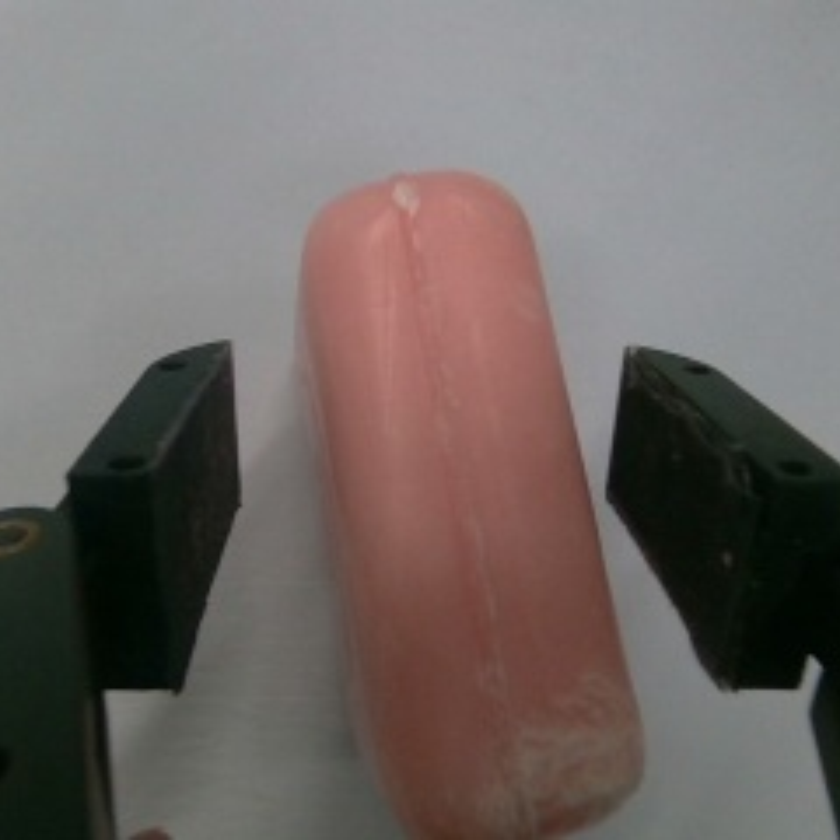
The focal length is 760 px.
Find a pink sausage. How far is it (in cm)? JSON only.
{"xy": [498, 719], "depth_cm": 8.0}
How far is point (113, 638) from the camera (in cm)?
7.7
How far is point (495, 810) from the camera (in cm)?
7.9
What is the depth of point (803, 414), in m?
0.147
